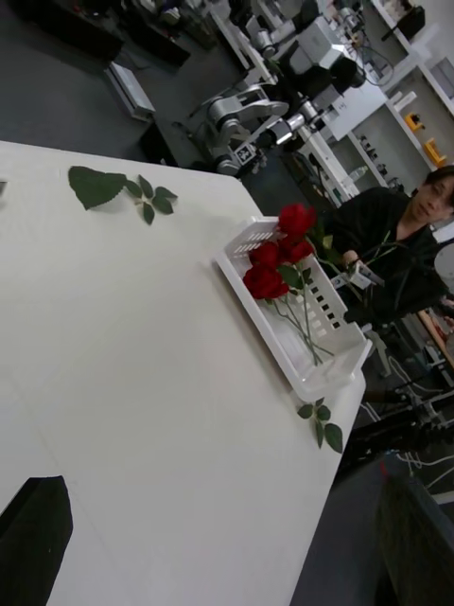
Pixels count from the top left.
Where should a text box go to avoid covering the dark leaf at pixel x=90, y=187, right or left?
right

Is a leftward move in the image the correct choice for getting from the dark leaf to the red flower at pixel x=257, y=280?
no

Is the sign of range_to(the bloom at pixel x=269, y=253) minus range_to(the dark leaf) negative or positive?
positive

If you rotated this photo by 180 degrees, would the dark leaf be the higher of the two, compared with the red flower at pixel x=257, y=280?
no

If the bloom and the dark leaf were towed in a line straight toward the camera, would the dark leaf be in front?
yes

